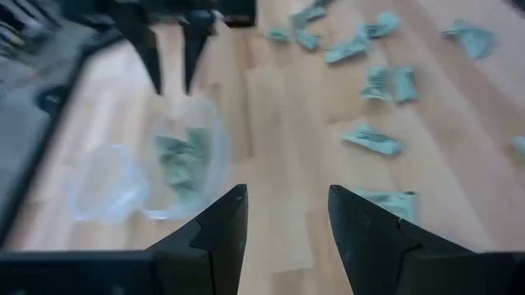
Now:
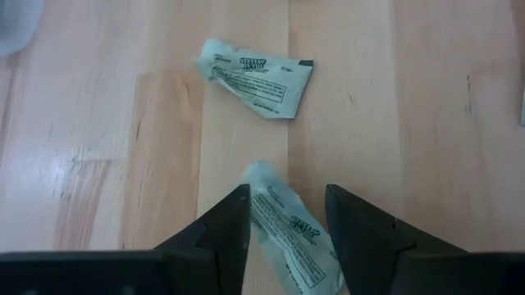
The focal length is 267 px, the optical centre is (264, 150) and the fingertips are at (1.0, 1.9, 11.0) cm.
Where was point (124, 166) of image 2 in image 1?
[314, 271]
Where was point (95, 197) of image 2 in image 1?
out of view
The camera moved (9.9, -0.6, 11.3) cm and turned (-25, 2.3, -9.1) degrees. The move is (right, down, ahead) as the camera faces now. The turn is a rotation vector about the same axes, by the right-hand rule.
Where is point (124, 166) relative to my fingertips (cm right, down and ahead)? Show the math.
Match in image 1: (314, 271)
Lens distortion: small
Without the rotation = (314, 271) rotated by (25, -2.3, 9.1) degrees = (290, 152)
Disparity in x = 290 − 124 = 166 px
Pixels from centre = 290 − 264 = 26 px
Depth = (focal length × move right − pixels from centre × move ahead) / disparity = (267 × 9.9 − 26 × 11.3) / 166 = (2643.3 − 293.8) / 166 = 2349.5 / 166 = 14.2 cm
Right of the camera ≈ -7.6 cm
Down from the camera ≈ 0.9 cm
From the fingertips = (right, down, depth) − fingertips = (-7.6, 0.9, 14.2) − (1.0, 1.9, 11.0) = (-8.6, -1.0, 3.2) cm
Between the fingers? no
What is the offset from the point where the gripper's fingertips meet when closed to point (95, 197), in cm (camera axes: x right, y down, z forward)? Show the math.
Match in image 1: out of view, so can't triangulate
Estimated depth ≈ 14.3 cm
Right of the camera ≈ -9.2 cm
Down from the camera ≈ 2.6 cm
From the fingertips = (right, down, depth) − fingertips = (-9.2, 2.6, 14.3) − (1.0, 1.9, 11.0) = (-10.2, 0.7, 3.3) cm
Between the fingers? no
